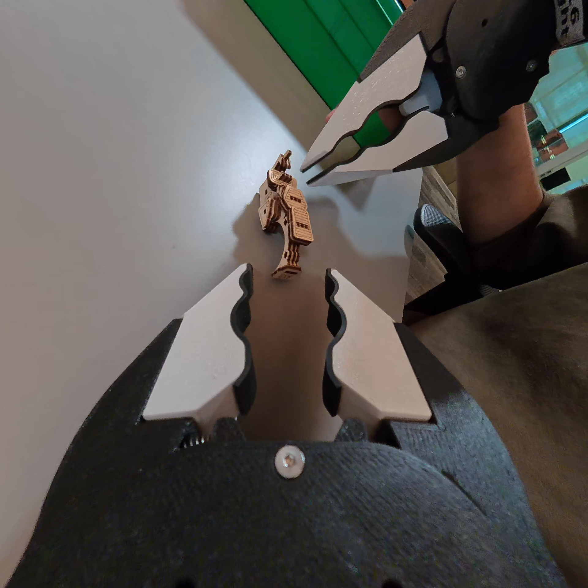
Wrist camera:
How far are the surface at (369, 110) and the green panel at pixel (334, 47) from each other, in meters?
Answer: 0.211 meters.
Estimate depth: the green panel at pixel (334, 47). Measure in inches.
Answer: 11.6 inches.
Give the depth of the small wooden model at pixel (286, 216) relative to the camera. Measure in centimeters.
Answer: 16.2 centimeters.
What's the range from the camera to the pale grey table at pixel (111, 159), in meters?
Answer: 0.138 meters.
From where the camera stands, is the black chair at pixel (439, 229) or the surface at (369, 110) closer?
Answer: The surface at (369, 110).
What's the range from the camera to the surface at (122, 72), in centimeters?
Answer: 16.1 centimeters.
